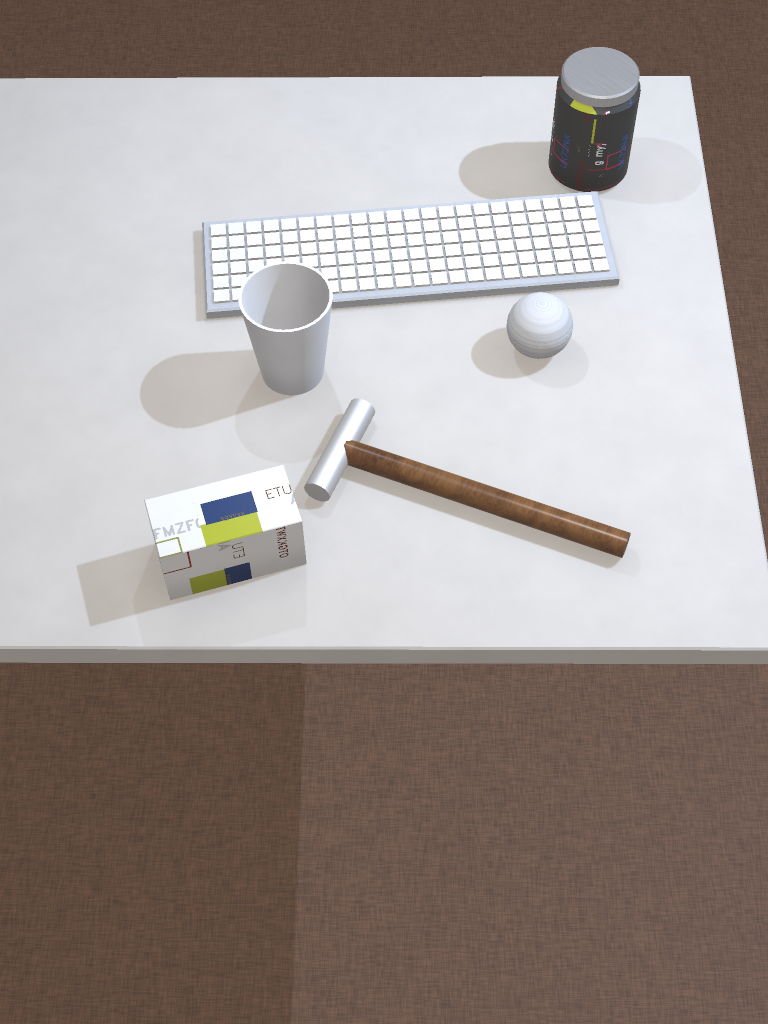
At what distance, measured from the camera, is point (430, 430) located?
1.470 meters

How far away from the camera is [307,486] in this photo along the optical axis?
1412 millimetres

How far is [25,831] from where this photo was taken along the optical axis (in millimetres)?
2105

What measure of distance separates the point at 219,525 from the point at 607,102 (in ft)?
2.027

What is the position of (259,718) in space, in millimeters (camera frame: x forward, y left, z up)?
(2200, 184, -305)

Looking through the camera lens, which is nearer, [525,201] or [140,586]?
[140,586]

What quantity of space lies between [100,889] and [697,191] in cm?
121.7

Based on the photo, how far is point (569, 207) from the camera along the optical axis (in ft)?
5.300

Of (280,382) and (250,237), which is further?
(250,237)

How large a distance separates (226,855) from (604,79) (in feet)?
3.813

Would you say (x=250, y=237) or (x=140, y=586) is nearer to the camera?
(x=140, y=586)

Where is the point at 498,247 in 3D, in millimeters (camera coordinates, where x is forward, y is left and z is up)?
(1586, -122, 282)

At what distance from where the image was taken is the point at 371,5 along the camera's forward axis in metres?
3.112

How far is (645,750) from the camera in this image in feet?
7.101

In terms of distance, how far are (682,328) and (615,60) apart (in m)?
0.295

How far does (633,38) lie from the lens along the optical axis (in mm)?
3044

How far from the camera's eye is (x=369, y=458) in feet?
4.665
